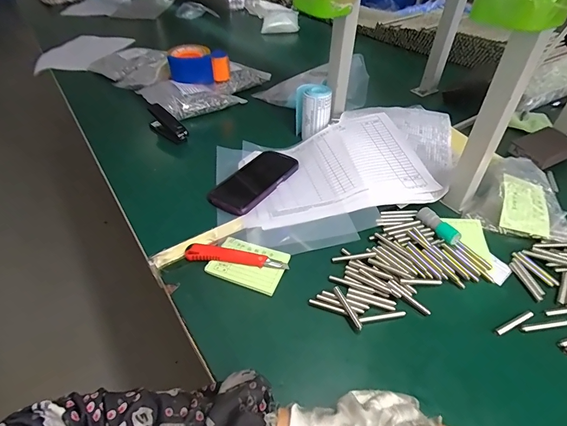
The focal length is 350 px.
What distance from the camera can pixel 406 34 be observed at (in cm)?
112.9

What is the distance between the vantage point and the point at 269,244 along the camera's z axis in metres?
0.506

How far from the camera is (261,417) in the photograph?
28.9 centimetres

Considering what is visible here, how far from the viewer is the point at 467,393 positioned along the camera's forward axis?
0.373 metres

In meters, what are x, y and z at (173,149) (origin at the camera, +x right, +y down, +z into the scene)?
(-0.235, -0.134, 0.744)

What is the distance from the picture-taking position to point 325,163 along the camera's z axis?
626 mm

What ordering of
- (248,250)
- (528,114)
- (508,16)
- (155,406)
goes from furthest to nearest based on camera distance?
(528,114) → (248,250) → (508,16) → (155,406)

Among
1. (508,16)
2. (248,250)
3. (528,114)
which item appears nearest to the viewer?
(508,16)

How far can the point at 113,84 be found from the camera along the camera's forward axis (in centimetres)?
93.6

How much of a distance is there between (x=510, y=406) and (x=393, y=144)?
1.382ft

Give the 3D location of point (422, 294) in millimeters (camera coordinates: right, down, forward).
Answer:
(173, 101, 449)

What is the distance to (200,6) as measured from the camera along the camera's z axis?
1.486 metres

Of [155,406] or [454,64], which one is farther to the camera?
[454,64]

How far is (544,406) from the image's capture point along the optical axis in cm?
36.3

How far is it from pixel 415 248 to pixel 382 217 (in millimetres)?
68

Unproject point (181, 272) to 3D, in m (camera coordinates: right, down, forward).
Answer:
(-0.136, 0.078, 0.470)

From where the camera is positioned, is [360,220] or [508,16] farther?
[360,220]

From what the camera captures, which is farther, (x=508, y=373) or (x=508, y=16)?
(x=508, y=373)

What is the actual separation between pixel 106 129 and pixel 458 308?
3.461 feet

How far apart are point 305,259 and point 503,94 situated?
326 mm

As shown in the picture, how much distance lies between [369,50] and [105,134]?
37.43 inches

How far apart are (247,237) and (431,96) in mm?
649

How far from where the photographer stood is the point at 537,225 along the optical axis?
525mm
